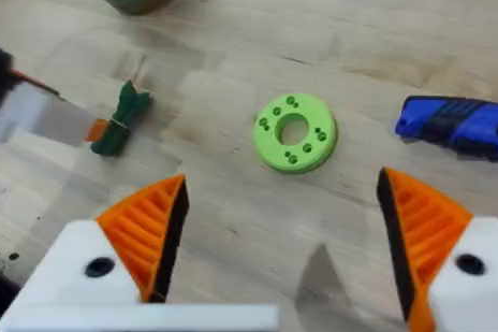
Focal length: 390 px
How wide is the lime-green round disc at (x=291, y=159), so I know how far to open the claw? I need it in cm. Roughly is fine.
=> 9cm
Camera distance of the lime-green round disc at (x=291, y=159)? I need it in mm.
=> 413mm
